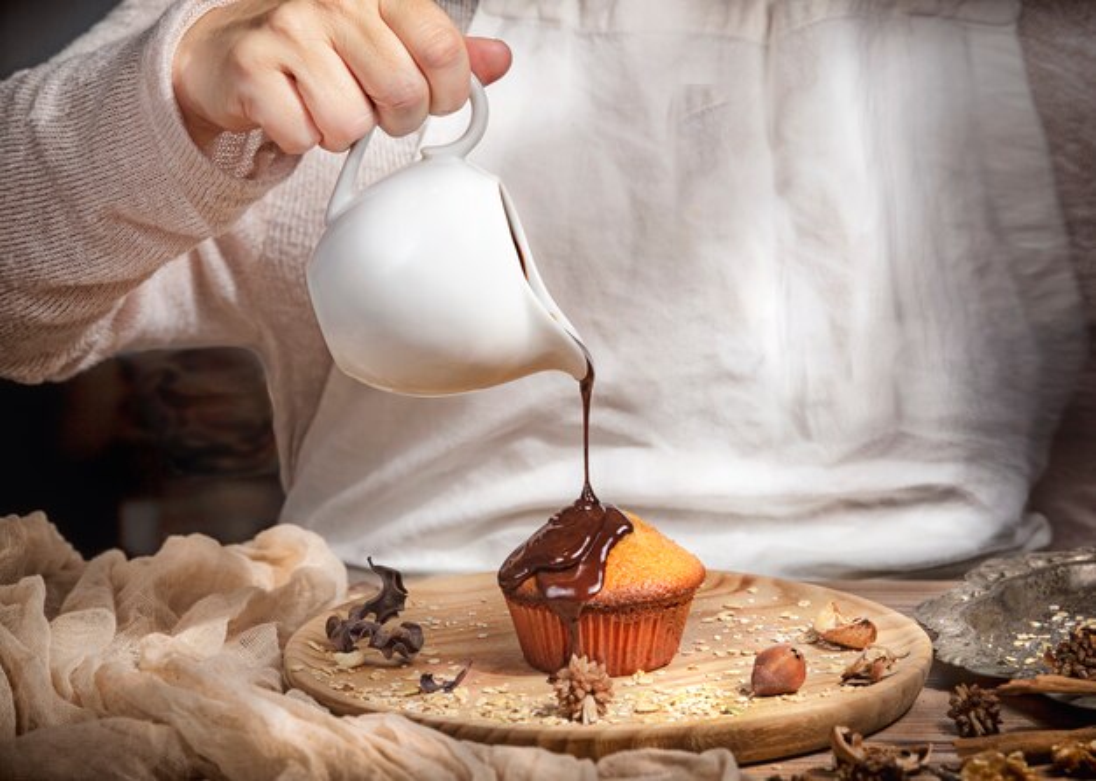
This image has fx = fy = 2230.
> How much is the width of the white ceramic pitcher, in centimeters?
9.3
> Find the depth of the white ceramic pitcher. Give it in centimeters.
75.5
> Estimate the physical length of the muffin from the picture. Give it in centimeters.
7.2
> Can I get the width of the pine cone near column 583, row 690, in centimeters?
2.2
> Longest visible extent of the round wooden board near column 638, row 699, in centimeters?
22.9
